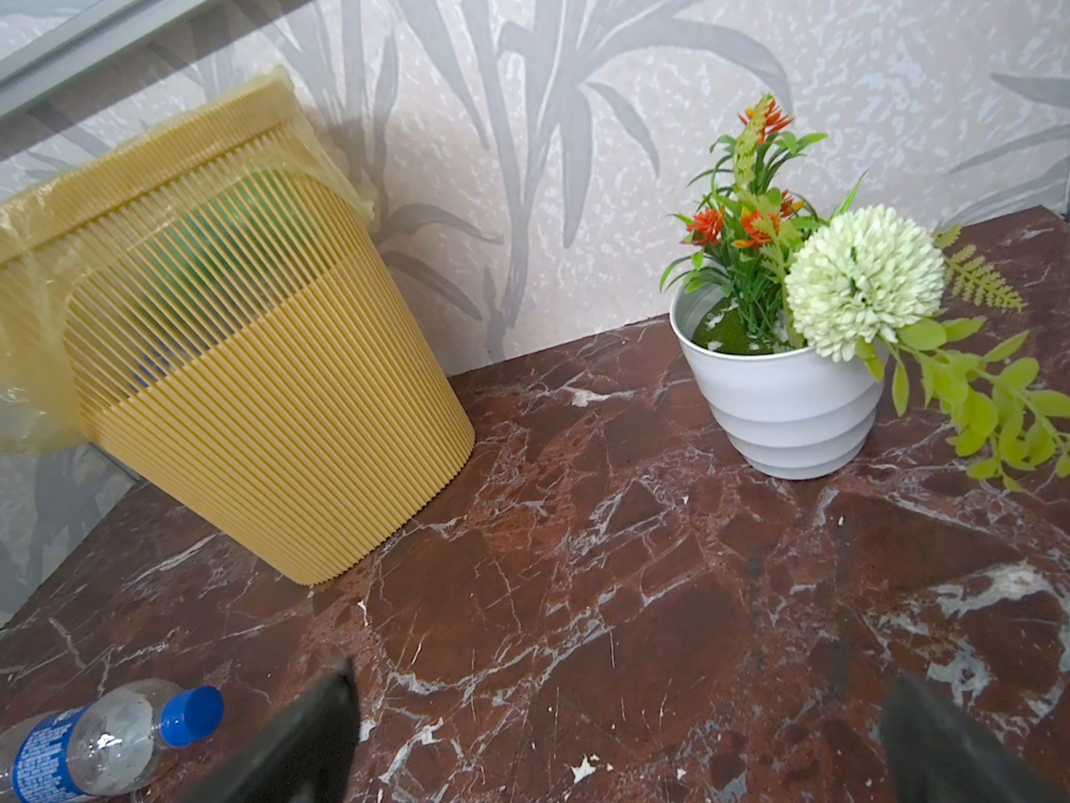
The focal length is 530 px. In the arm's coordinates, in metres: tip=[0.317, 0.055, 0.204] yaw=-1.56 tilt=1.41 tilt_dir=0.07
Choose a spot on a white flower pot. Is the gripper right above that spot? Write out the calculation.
White flower pot: pixel (784, 417)
Going straight down, the gripper lands: below the picture
Offset right in the picture ≈ 0.062 m
Offset up in the picture ≈ 0.188 m
Picture right, in the arm's axes = (cos(yaw), sin(yaw)) = (cos(-1.56), sin(-1.56)) = (0.011, -1.000)
Picture up, in the arm's axes = (-sin(yaw), cos(yaw)) = (1.000, 0.011)
Move = offset right × picture right + offset up × picture up = 0.062 × (0.011, -1.000) + 0.188 × (1.000, 0.011) = (0.189, -0.060) m
Target = tip + move = (0.317, 0.055) + (0.189, -0.060) = (0.506, -0.005) m
Distance to move = √(0.189² + (-0.060)²) = 0.198 m
Lined up (within 0.02 m)? 0.198 ≥ 0.02, so no
